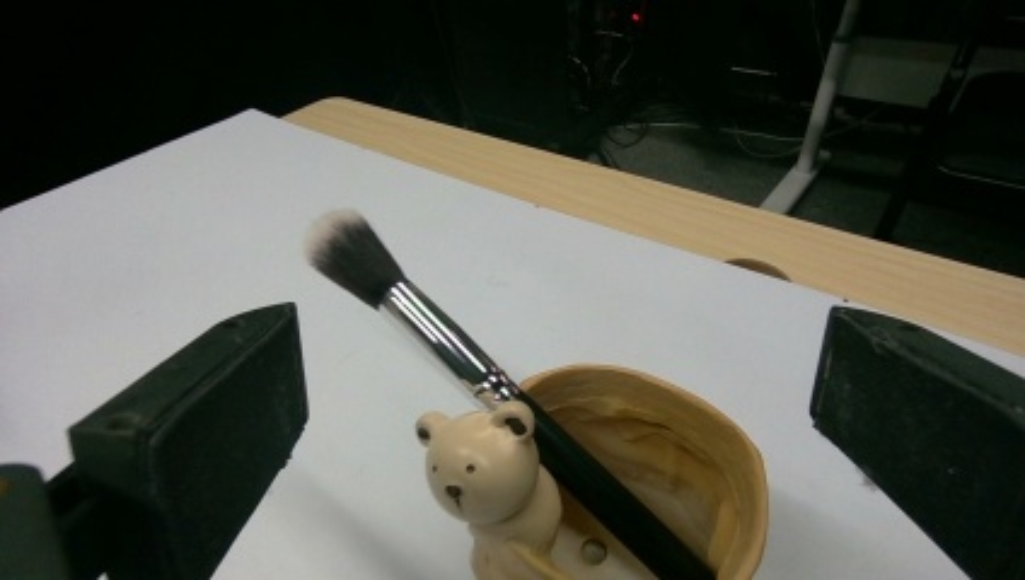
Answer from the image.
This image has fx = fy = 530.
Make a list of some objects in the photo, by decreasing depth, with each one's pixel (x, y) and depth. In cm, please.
1. beige bear bowl: [682, 457], 17.0 cm
2. makeup brush: [342, 245], 14.7 cm

